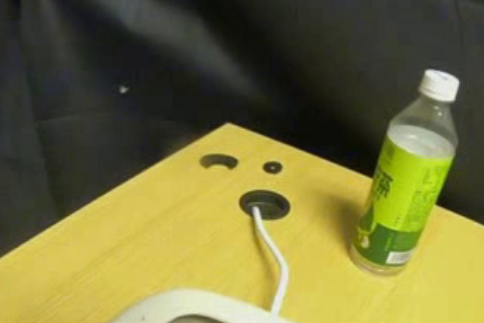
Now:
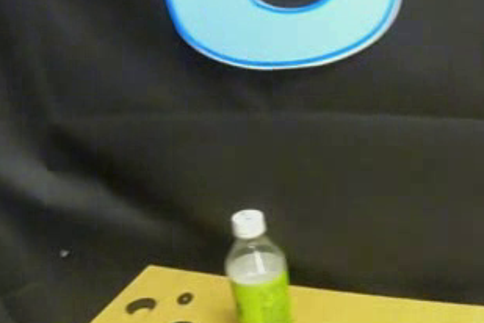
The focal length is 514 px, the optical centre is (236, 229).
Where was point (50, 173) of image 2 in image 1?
[150, 0]
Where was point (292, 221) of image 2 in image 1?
hidden
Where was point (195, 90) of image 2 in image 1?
out of view
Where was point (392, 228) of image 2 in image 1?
out of view
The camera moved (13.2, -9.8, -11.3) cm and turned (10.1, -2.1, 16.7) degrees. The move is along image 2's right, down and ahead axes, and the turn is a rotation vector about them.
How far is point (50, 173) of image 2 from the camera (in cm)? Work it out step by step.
Match in image 1: (150, 0)
Lens distortion: too large to triangulate
Depth ≈ 83.5 cm
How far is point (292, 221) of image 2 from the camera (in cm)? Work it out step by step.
Match in image 1: hidden, so can't triangulate
Depth ≈ 71.4 cm
